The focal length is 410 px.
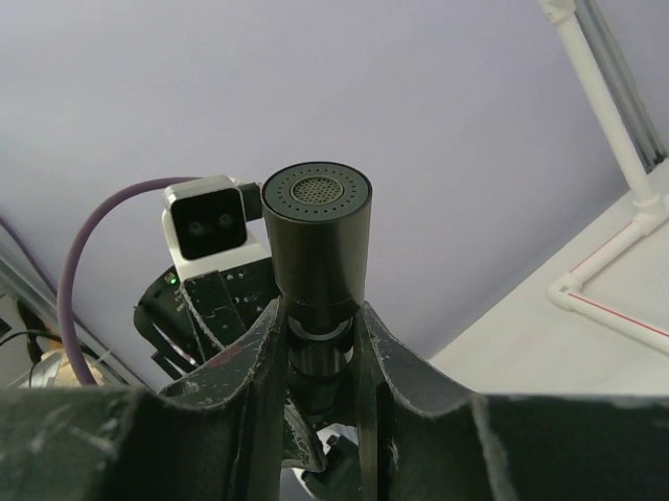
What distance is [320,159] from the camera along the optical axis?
27.07 inches

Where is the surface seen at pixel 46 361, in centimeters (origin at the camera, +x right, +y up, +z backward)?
(-44.5, -16.7, -62.5)

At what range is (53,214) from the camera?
63.1cm

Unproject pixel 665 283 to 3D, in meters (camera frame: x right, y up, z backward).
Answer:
(0.440, -0.039, -0.538)

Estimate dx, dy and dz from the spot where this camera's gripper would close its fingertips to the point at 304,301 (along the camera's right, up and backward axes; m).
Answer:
(-0.005, 0.006, 0.029)

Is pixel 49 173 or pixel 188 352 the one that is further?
pixel 49 173

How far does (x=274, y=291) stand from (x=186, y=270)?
0.054 m

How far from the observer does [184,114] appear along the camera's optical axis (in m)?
0.634

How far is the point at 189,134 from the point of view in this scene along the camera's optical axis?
642 mm

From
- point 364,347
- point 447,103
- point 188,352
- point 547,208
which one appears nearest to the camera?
point 364,347

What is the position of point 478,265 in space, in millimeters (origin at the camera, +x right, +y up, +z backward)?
(276, -22, -784)

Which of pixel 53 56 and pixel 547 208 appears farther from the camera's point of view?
pixel 547 208

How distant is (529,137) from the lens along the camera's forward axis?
0.749 meters

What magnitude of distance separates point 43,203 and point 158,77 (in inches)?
10.34

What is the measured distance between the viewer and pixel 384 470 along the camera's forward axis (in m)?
0.071

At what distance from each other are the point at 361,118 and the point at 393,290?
0.313m

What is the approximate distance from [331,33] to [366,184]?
634mm

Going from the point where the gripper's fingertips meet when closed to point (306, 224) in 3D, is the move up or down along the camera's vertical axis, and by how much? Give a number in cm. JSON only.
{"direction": "up", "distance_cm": 2.7}

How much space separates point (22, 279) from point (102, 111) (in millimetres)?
288

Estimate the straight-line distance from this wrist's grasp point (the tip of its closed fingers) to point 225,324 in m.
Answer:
0.074

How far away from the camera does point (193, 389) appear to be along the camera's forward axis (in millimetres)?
72

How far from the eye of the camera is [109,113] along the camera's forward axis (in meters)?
0.615

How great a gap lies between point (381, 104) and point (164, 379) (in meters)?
0.606

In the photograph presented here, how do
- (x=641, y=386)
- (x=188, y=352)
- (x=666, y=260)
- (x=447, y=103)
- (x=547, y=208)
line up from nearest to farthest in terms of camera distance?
1. (x=188, y=352)
2. (x=641, y=386)
3. (x=666, y=260)
4. (x=447, y=103)
5. (x=547, y=208)

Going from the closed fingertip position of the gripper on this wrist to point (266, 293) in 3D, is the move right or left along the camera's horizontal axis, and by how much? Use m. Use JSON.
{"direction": "left", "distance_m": 0.035}

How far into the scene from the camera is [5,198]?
61.5cm

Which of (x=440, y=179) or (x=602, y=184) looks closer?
(x=440, y=179)
